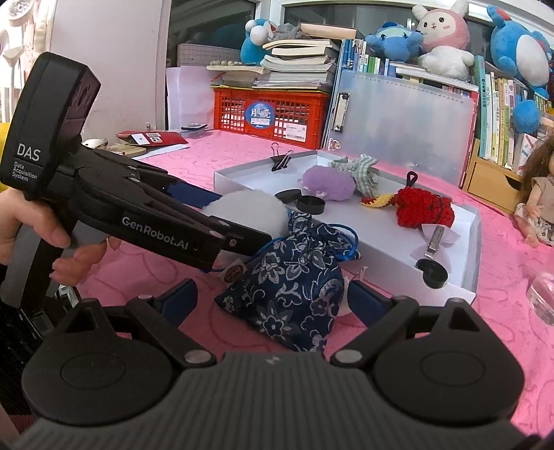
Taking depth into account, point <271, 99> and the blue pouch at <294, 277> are 615mm apart.
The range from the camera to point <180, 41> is 601mm.
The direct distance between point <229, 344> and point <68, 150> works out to 158mm.
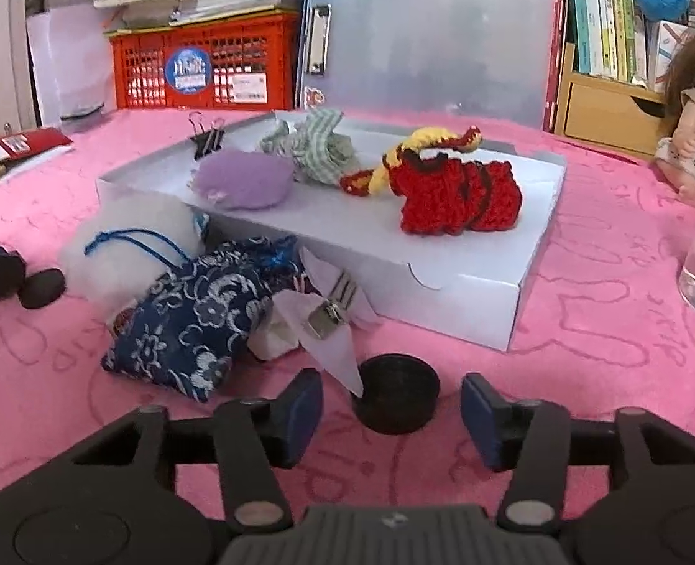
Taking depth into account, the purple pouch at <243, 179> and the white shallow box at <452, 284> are 182mm apart.
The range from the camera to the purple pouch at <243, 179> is 310mm.
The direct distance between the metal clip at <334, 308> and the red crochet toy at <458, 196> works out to 122mm.
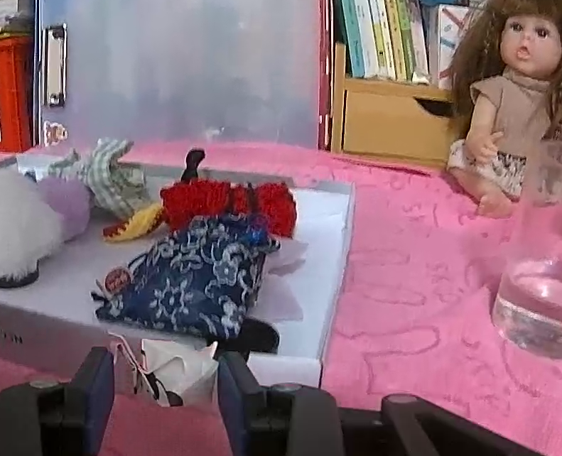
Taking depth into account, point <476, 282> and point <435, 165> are 273mm apart.
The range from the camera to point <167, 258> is 253mm.
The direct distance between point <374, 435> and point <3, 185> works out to 276mm.
